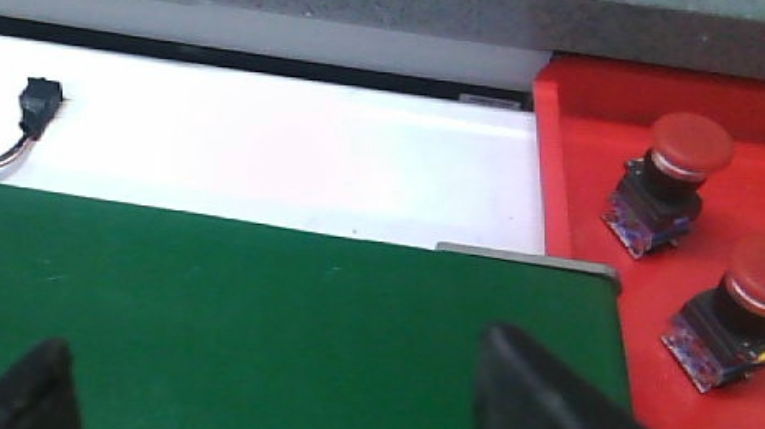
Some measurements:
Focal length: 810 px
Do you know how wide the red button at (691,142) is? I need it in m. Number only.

0.037

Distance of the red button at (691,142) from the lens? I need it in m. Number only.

0.394

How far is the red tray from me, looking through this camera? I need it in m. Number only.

0.499

